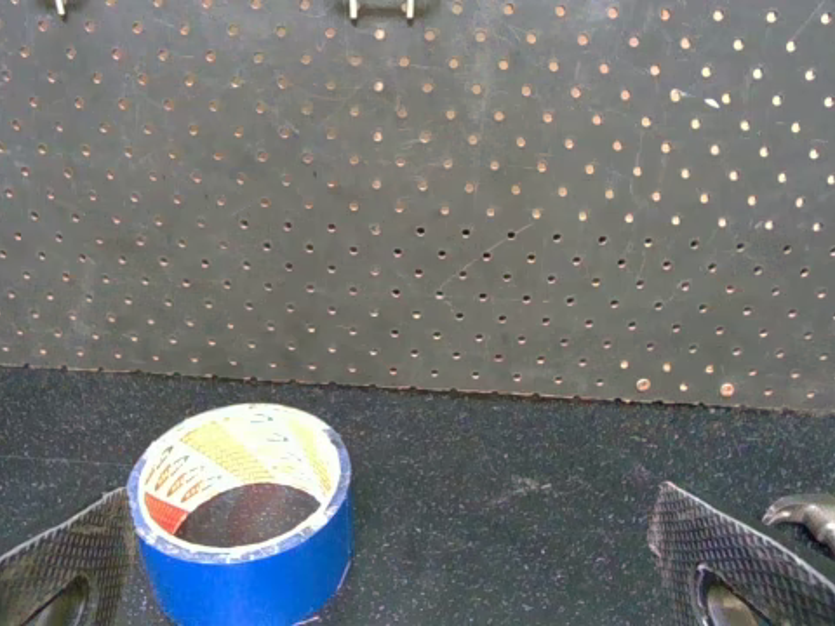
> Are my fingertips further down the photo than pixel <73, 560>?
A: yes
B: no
B
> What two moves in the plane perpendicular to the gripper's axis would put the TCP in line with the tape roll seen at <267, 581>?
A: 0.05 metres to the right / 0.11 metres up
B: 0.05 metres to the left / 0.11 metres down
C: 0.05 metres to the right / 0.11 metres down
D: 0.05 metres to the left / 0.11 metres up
B
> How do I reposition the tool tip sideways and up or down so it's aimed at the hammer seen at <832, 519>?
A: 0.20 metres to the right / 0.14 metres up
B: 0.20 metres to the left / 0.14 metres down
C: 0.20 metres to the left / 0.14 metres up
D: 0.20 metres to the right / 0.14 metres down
D
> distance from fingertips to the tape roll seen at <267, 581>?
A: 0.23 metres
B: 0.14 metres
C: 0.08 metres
B
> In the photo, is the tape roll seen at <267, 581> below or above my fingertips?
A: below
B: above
A
